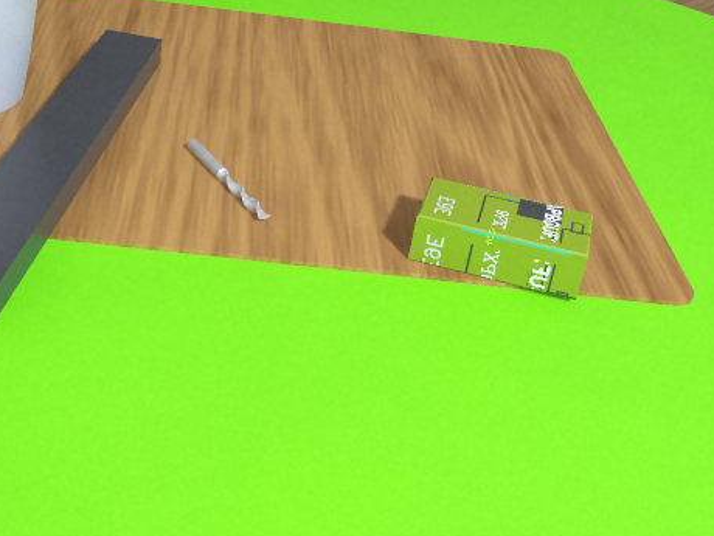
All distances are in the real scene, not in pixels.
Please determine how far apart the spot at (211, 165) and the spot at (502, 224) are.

12.8 centimeters

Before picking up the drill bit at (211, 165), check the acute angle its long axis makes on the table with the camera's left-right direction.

58 deg

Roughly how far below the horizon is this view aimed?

30 deg

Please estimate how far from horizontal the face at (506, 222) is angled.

0 deg

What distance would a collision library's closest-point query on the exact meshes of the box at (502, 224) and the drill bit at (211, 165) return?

5.8 centimeters

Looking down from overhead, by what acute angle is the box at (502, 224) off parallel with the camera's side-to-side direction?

12 deg

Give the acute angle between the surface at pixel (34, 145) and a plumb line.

90 deg

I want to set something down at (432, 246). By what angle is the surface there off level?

90 deg

